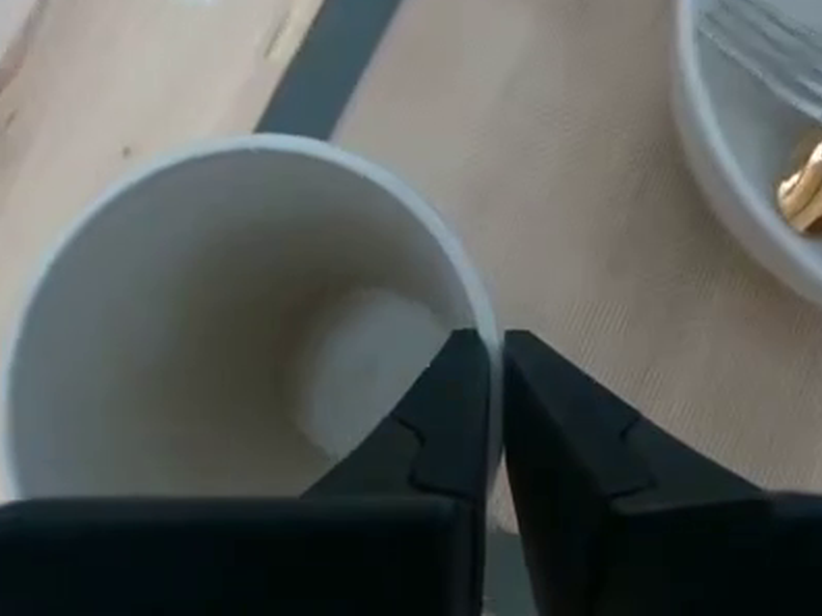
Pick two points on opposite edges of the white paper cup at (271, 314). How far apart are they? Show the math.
True span ≈ 7.6 cm
Opposite edges: (24, 317), (493, 313)
Apparent span = √((493 - 24)² + (317 - 313)²) = 469 px
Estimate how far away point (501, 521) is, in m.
0.203
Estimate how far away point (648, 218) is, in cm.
21.7
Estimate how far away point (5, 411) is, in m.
0.104
